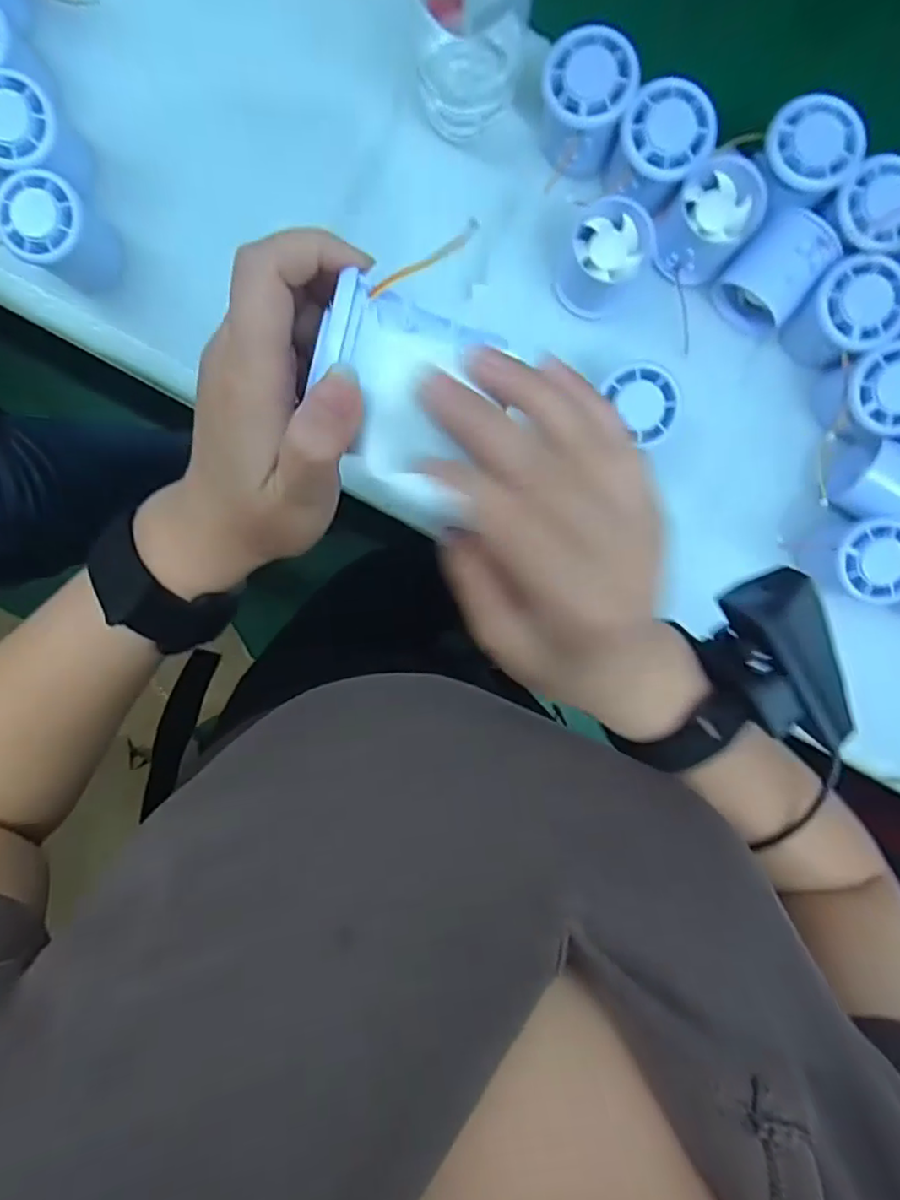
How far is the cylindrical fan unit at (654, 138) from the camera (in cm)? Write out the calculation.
Endpoints: (695, 84), (633, 200)
Real size ≈ 8.5 cm
Apparent size = √((695 − 633)² + (200 − 84)²) = 132 px
Focal length ≈ 600 px
Depth = focal length × real size / apparent size = 600 × 8.5 / 132 = 38.6 cm
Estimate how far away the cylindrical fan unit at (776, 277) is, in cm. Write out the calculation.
Endpoints: (821, 216), (732, 324)
Real size ≈ 9.3 cm
Apparent size = √((821 − 732)² + (324 − 216)²) = 140 px
Depth = focal length × real size / apparent size = 600 × 9.3 / 140 = 39.9 cm
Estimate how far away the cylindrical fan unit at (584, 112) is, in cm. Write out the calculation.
Endpoints: (615, 29), (554, 169)
Real size ≈ 9.8 cm
Apparent size = √((615 − 554)² + (169 − 29)²) = 153 px
Depth = focal length × real size / apparent size = 600 × 9.8 / 153 = 38.4 cm
